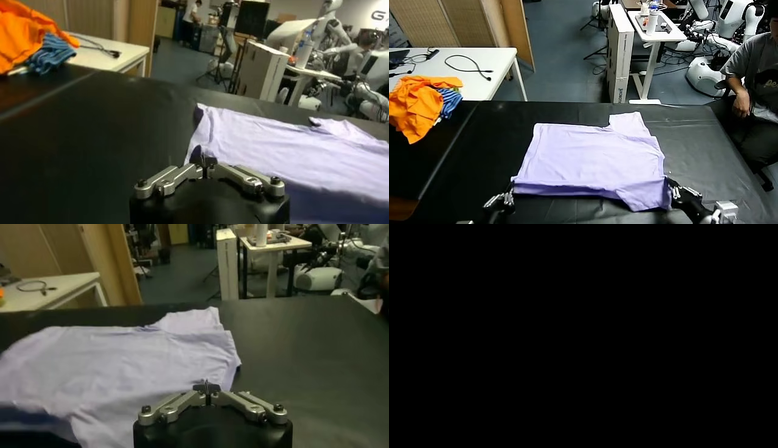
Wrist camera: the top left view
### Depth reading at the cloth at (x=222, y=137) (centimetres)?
40.3 cm

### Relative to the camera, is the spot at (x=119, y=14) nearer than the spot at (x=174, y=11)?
yes

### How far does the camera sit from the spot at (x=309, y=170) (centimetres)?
35.0 cm

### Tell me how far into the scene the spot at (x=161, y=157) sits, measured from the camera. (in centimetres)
33.2 cm

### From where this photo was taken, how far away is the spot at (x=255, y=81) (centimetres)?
150.9 cm

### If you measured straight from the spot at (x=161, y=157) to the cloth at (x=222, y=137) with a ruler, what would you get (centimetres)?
13.3 cm

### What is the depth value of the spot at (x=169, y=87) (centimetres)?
62.9 cm

